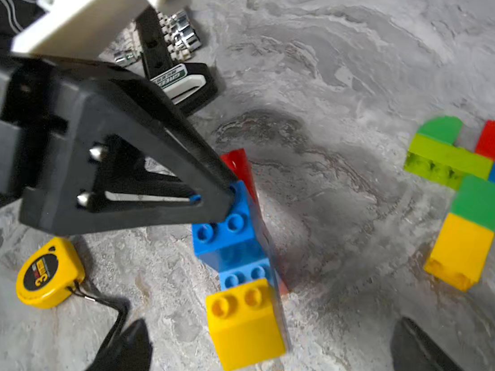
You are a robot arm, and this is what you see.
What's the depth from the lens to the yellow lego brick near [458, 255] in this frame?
~0.218 m

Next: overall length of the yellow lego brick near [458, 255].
~0.047 m

